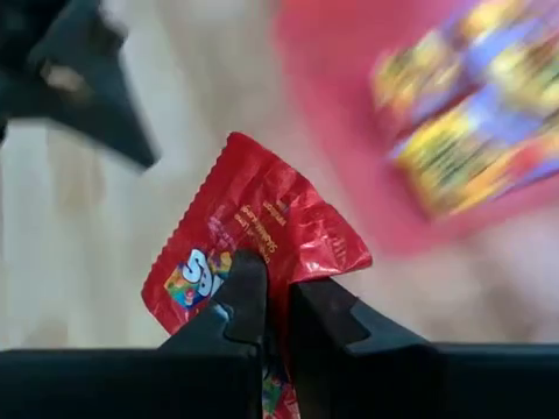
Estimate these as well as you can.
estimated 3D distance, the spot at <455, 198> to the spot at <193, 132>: 18.8 cm
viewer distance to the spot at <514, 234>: 23.6 cm
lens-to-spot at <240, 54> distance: 32.3 cm
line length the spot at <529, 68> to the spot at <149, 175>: 26.7 cm
